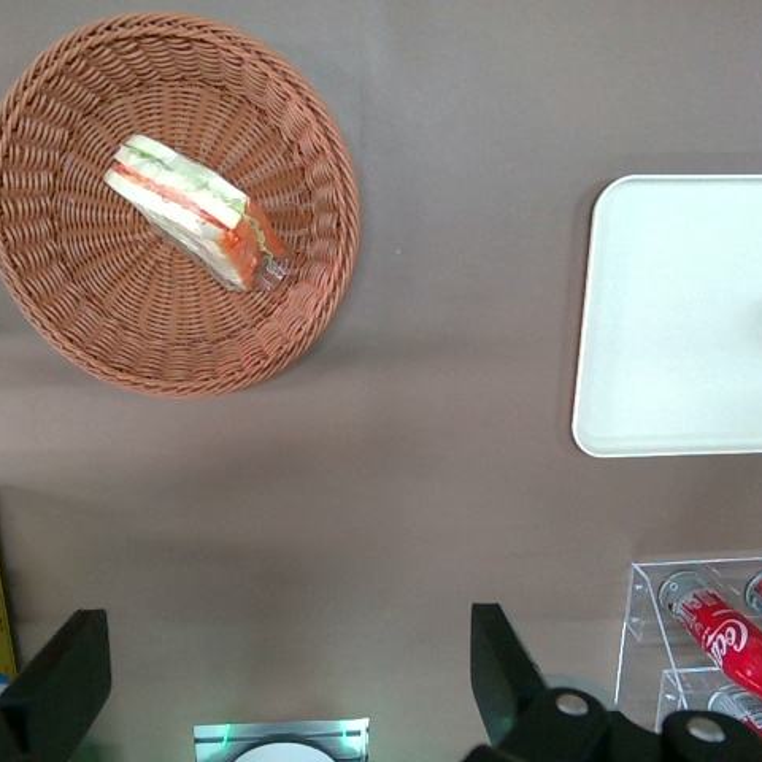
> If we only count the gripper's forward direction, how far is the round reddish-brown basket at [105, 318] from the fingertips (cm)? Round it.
40
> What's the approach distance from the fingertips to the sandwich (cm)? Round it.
30
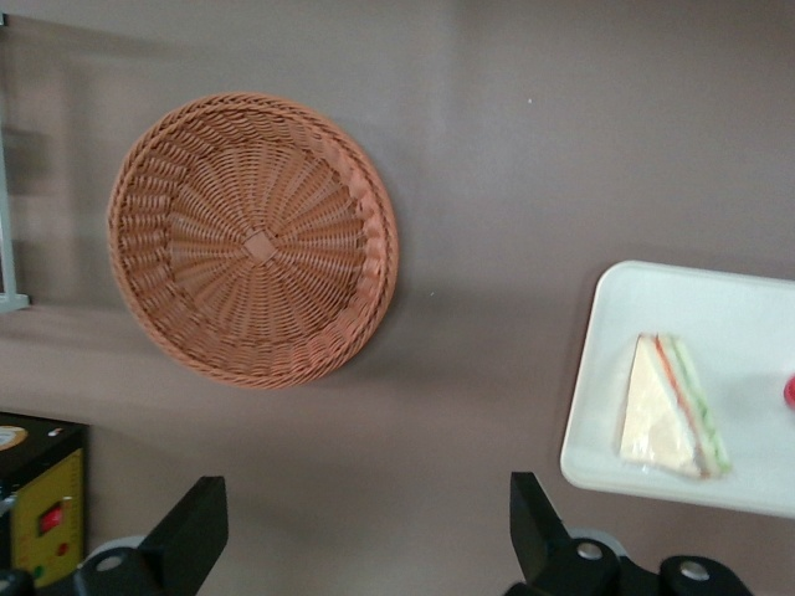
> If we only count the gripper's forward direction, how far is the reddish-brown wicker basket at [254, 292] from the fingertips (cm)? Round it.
38
